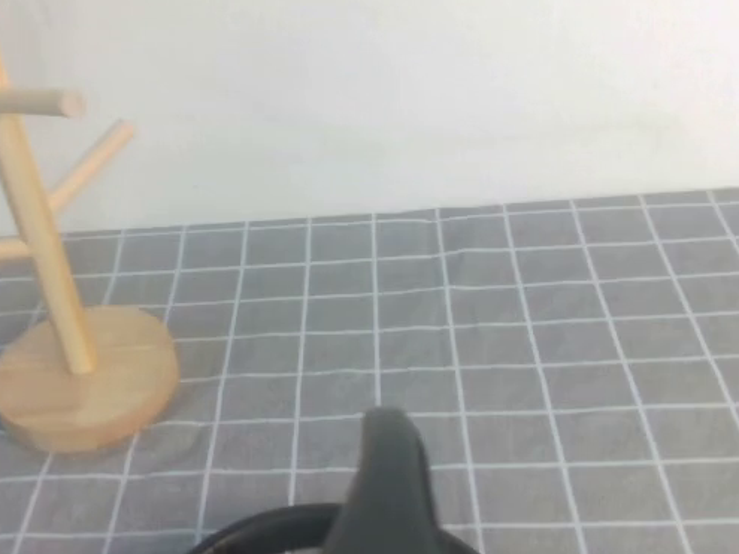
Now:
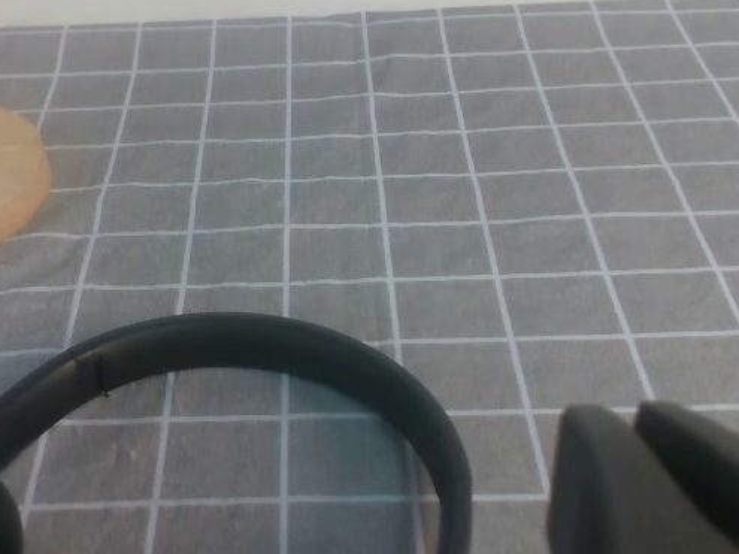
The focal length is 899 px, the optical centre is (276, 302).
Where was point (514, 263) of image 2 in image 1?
[577, 451]
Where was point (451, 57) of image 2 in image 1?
[516, 251]
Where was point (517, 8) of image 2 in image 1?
[573, 203]
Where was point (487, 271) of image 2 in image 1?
[554, 458]
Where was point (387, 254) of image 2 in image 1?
[466, 442]
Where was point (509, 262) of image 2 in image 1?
[574, 450]
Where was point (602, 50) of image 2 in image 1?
[651, 243]
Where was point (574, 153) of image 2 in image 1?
[627, 345]
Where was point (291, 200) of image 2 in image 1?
[382, 390]
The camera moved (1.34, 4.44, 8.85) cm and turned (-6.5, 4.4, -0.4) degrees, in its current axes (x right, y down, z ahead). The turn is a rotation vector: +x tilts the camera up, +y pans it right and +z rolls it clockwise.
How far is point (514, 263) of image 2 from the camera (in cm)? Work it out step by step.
In image 1: (577, 451)
Lens distortion: small
Without the rotation = (577, 451) rotated by (6.5, -4.4, 0.4) degrees = (498, 347)
Parallax in y = 347 - 263 = 84 px
Pixels from centre = 347 - 302 = 45 px
Depth = (focal length × move down - pixels from centre × move ahead) / parallax = (899 × 4.44 - 45 × 8.85) / 84 = (3991.56 - 398.25) / 84 = 3593.31 / 84 = 42.8 cm
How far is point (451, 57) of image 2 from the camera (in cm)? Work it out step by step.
In image 1: (516, 251)
Lens distortion: small
Without the rotation = (516, 251) rotated by (6.5, -4.4, 0.4) degrees = (447, 151)
Parallax in y = 151 - 57 = 94 px
Pixels from centre = 151 - 302 = -151 px
Depth = (focal length × move down - pixels from centre × move ahead) / parallax = (899 × 4.44 - (-151) × 8.85) / 94 = (3991.56 - (-1336.35)) / 94 = 5327.91 / 94 = 56.7 cm
